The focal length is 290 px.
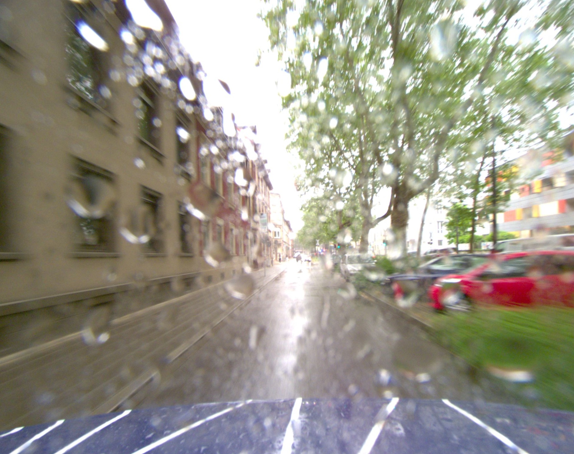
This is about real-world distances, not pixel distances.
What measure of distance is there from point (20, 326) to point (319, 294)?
319 inches

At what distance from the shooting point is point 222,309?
8568 millimetres

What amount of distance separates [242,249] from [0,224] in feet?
56.4

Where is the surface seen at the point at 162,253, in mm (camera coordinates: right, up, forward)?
(-3969, -884, 9351)

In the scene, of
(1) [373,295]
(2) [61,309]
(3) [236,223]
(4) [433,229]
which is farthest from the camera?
(4) [433,229]

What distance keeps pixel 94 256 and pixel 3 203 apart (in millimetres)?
2220

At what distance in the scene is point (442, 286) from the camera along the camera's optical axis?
614 cm

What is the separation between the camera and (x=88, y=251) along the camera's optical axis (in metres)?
6.49

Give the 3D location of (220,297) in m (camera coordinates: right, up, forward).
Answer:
(-2.54, -2.75, 11.02)

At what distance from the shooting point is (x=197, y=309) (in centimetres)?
857

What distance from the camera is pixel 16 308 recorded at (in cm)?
458

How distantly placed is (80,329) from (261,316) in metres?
3.94

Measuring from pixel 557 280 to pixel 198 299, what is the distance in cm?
1004

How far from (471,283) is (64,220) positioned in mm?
8220

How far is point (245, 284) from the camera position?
15.5m

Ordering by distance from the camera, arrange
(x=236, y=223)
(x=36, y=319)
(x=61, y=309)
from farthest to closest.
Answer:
(x=236, y=223), (x=61, y=309), (x=36, y=319)

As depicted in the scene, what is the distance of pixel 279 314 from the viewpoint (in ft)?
25.7

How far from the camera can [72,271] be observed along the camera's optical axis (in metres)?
5.72

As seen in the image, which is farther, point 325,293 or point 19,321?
point 325,293

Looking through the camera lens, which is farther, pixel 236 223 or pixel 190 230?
pixel 236 223

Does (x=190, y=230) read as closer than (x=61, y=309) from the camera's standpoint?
No

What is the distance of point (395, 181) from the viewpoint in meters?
11.2

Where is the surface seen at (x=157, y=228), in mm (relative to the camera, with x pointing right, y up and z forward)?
(-4083, -65, 9323)
